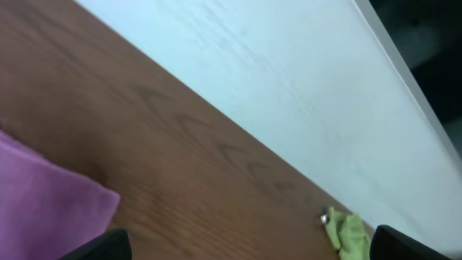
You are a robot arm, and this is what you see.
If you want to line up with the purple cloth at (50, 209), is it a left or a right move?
left

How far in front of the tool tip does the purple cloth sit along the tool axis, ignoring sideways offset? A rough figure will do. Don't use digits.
one hundred ten millimetres

